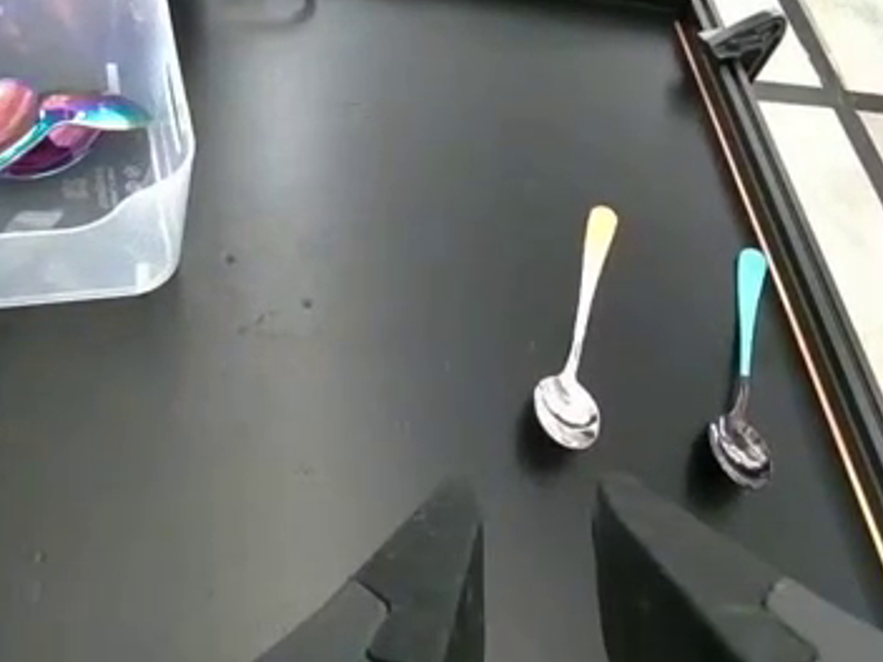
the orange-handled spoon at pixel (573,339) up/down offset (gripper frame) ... Down 7.1 cm.
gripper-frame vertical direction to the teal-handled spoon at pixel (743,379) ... Down.
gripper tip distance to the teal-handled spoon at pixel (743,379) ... 37.3 cm.
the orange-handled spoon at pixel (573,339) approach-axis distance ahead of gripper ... 31.9 cm.
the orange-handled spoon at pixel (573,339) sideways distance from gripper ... Right 5.3 cm.
